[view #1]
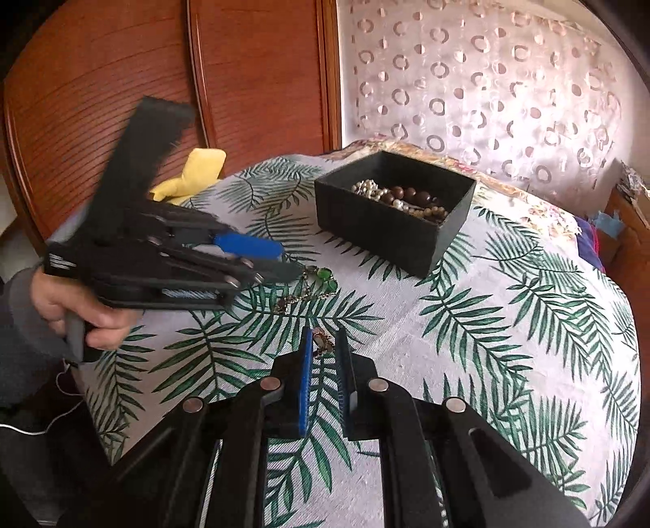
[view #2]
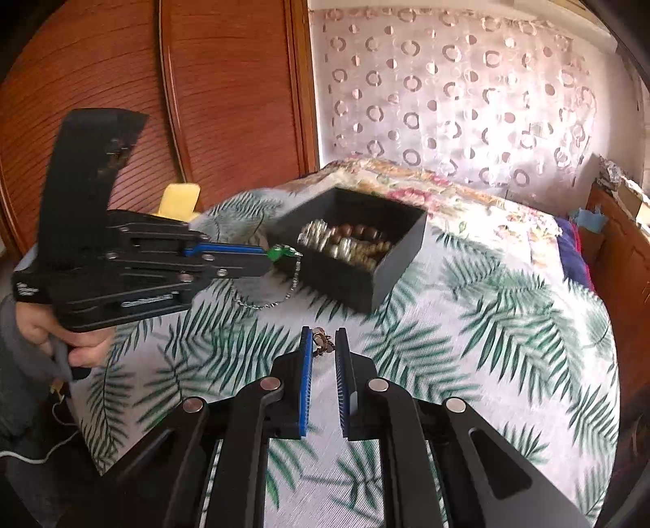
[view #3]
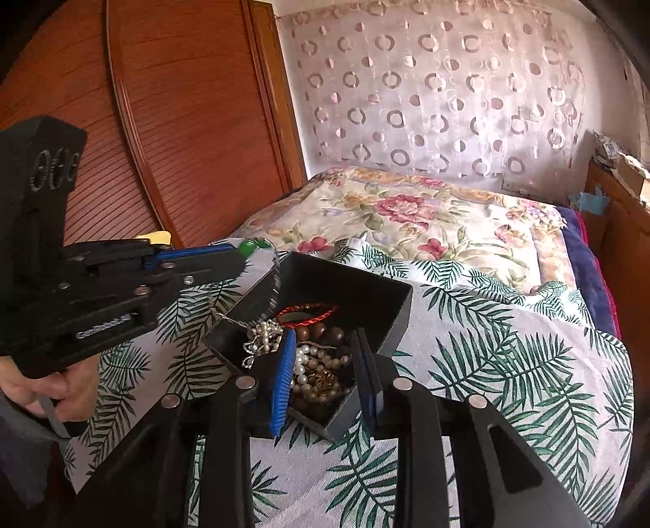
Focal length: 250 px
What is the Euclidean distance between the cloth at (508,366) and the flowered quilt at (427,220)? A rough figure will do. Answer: 81 centimetres
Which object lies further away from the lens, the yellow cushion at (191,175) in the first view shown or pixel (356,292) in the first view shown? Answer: The yellow cushion at (191,175) in the first view shown
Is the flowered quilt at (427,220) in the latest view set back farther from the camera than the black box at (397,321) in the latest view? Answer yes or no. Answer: Yes
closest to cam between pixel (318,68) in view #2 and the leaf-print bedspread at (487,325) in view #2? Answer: The leaf-print bedspread at (487,325) in view #2
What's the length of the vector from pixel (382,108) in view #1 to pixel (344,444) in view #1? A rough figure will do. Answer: 230 centimetres
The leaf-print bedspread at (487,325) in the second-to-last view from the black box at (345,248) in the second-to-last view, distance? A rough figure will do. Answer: 16 centimetres
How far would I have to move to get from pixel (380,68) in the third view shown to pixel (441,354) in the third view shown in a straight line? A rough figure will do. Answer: 198 centimetres
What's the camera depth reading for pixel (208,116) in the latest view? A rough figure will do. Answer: 79 centimetres
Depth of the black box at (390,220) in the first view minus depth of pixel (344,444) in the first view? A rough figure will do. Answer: 7 centimetres
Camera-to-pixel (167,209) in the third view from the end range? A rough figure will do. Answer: 16 centimetres
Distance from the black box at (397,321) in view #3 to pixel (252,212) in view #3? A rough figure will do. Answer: 112 centimetres
